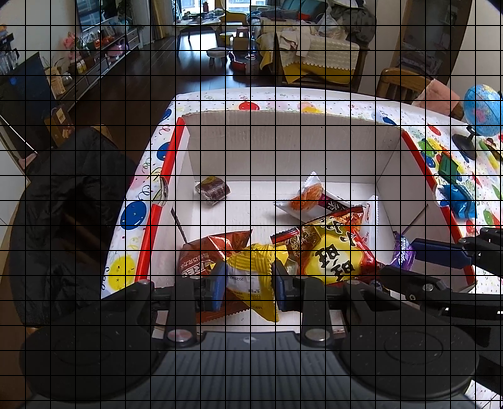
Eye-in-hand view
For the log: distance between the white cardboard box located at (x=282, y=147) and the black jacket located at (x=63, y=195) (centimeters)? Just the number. 37.6
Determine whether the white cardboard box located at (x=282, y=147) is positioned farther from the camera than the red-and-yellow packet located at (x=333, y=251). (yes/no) yes
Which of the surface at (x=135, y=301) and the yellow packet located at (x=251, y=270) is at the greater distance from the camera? yellow packet located at (x=251, y=270)
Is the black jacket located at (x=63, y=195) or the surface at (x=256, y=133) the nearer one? surface at (x=256, y=133)
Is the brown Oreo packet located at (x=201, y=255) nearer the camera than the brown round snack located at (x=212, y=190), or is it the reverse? brown Oreo packet
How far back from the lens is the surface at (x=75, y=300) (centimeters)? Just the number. 25.0
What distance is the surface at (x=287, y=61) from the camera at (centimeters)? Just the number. 161.8
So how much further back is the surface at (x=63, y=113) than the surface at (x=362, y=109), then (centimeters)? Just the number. 96.0
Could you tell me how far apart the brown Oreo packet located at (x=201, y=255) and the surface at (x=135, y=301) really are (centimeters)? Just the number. 12.2
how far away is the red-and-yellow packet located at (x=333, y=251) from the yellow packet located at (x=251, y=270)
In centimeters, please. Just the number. 8.8
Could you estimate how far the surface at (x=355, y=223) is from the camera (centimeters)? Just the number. 22.9
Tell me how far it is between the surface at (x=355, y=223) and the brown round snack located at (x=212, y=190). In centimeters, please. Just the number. 16.7
